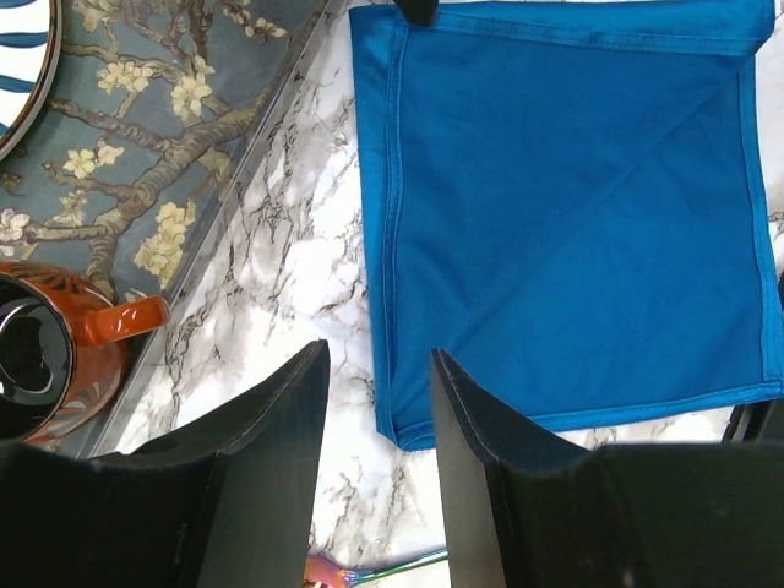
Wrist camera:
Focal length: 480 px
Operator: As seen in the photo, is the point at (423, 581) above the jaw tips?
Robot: No
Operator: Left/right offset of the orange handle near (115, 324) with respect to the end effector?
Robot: Left 107 mm
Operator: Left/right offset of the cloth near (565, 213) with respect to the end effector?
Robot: Right 103 mm
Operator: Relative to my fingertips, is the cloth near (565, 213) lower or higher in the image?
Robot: Higher
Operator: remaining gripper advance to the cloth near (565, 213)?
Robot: About 131 mm
